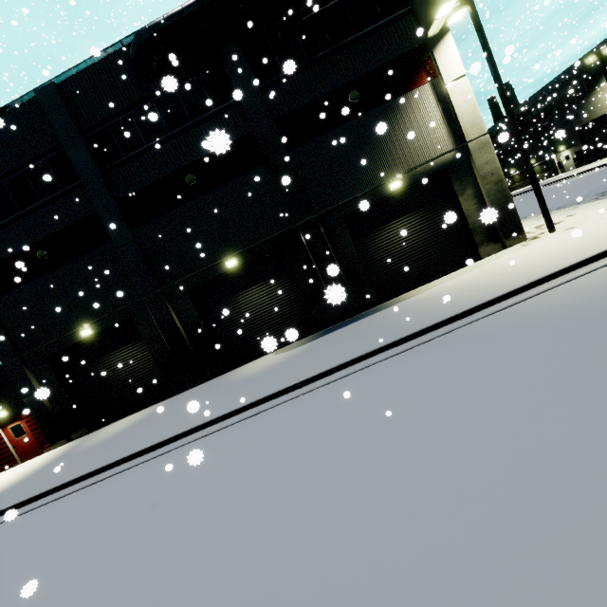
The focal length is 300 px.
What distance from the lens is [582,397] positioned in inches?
165

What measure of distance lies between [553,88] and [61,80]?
163ft

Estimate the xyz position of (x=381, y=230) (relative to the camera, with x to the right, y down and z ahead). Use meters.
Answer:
(3.62, -3.36, 14.04)

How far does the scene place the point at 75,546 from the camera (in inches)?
249

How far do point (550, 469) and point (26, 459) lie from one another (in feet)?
73.2

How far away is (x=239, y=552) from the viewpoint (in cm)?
427

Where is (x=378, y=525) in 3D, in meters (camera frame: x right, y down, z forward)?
(0.92, 2.72, 3.71)

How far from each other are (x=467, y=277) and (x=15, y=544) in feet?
52.3

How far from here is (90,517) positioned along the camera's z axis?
287 inches

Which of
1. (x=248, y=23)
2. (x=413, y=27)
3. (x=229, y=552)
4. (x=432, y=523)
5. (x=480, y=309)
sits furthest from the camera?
(x=413, y=27)

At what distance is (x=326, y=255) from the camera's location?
13.7m

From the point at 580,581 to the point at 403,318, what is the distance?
8255mm

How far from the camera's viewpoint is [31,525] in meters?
8.34

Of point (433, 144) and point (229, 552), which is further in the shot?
point (433, 144)

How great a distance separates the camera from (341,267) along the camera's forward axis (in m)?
14.0

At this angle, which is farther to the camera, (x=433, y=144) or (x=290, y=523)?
(x=433, y=144)

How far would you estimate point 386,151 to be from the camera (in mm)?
13273

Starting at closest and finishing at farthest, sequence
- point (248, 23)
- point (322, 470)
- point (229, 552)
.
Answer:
1. point (229, 552)
2. point (322, 470)
3. point (248, 23)

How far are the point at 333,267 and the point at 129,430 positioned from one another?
504 inches

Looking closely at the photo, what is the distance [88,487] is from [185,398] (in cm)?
458

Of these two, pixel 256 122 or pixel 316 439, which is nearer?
pixel 316 439

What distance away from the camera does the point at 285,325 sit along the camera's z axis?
14781mm

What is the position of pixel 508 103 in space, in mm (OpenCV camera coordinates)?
(8092, -7868, 11961)
